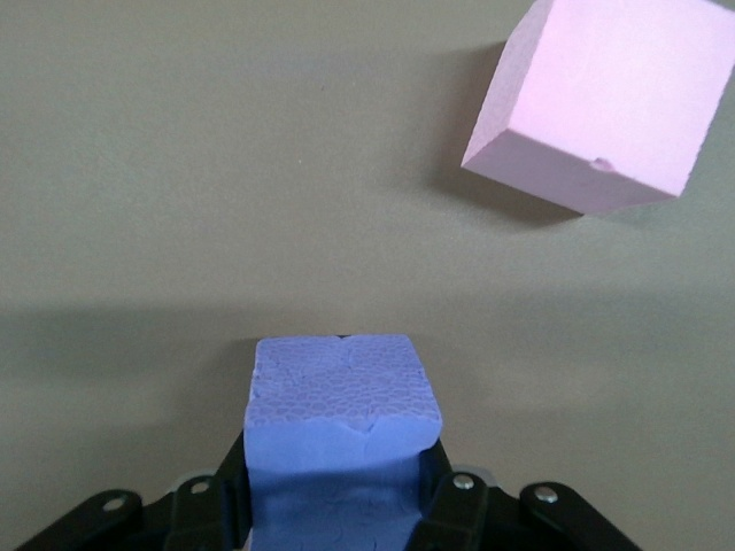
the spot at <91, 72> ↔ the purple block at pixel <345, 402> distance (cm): 17.6
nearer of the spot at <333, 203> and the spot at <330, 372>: spot at <330, 372>
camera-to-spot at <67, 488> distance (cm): 19.7
